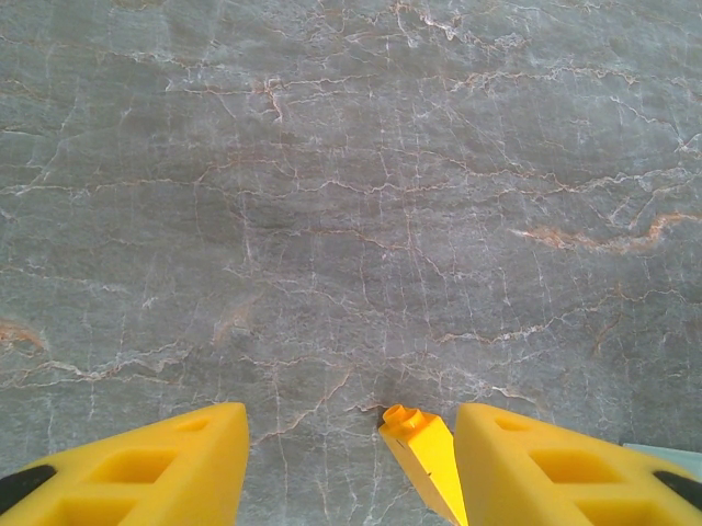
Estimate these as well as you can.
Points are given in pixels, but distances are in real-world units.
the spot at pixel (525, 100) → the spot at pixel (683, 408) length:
18.6 cm
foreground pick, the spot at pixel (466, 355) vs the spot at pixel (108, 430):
the spot at pixel (108, 430)
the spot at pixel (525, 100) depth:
24.1 cm
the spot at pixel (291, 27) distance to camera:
20.9 cm
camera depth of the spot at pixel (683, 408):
22.6 cm
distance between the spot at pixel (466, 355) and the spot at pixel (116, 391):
14.5 cm
